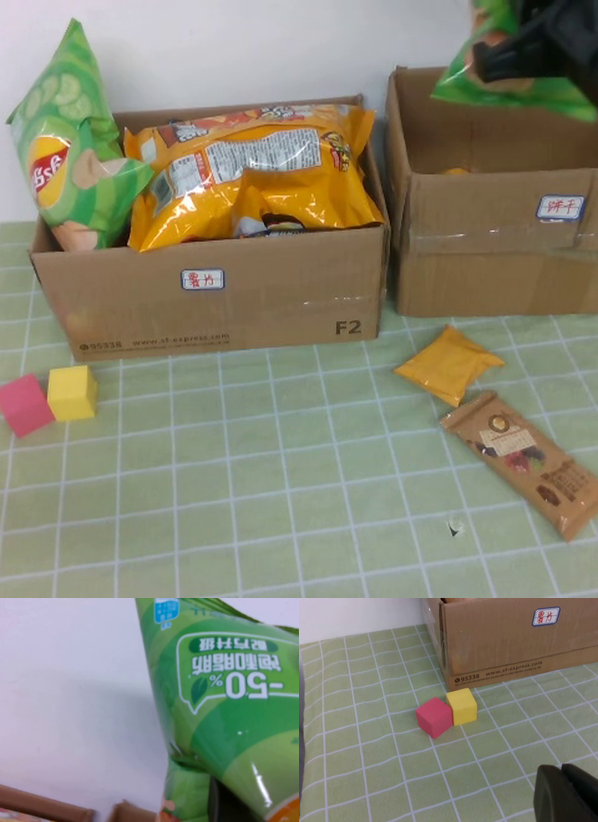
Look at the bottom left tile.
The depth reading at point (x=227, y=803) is 8.9 cm.
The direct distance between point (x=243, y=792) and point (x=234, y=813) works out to 0.7 cm.
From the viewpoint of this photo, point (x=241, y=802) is 8.8 cm away.
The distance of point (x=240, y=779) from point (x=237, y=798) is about 0.7 cm.
